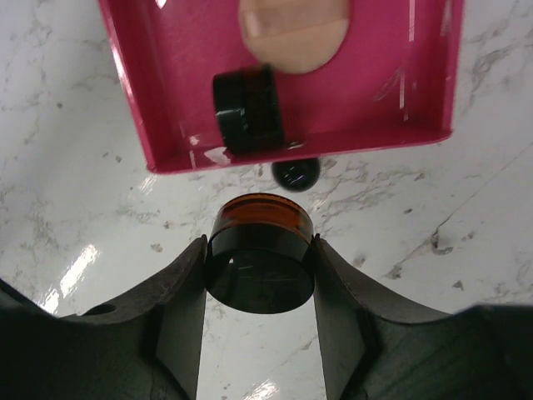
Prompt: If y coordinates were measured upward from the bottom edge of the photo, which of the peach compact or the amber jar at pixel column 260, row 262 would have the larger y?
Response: the peach compact

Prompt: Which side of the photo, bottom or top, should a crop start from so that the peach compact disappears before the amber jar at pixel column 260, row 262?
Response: top

